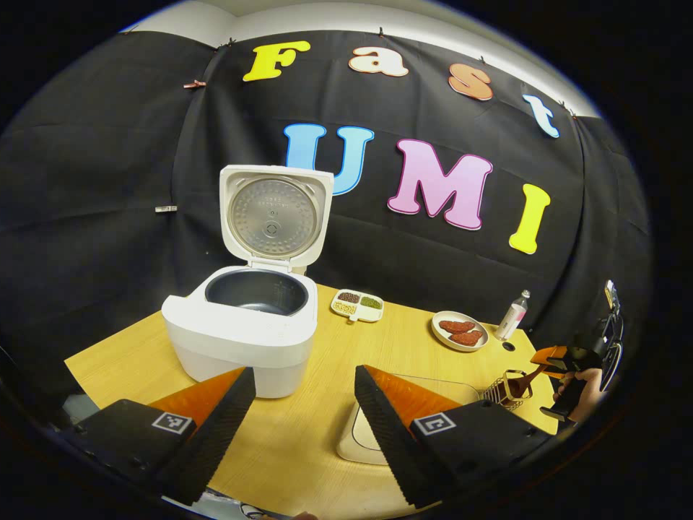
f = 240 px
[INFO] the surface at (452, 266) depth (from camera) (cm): 80
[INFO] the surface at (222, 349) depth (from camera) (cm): 24
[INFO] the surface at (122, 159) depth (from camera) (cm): 46
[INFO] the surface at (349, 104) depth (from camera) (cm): 67
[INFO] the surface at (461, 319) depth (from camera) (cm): 69
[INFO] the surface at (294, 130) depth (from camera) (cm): 72
